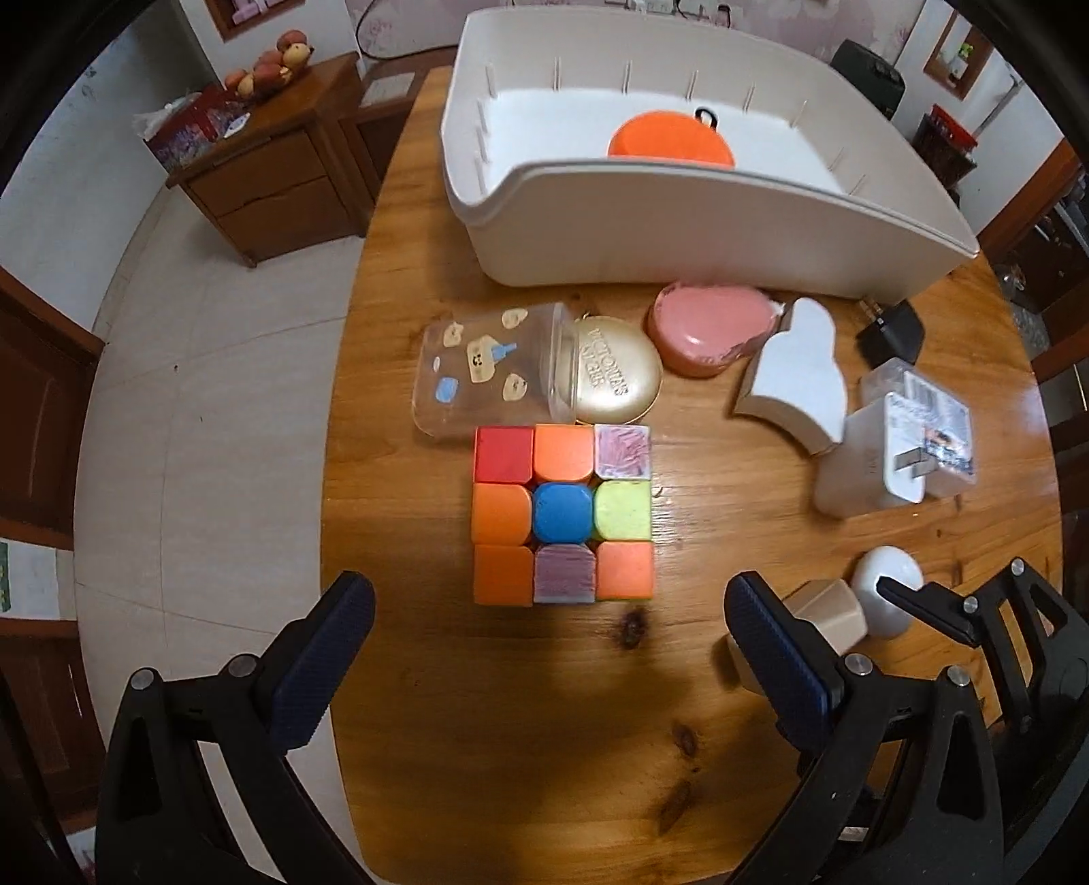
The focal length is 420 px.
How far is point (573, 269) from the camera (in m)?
0.180
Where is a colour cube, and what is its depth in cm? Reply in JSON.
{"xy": [561, 495], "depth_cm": 12.6}
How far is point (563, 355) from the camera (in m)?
0.154
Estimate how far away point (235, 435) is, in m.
0.870
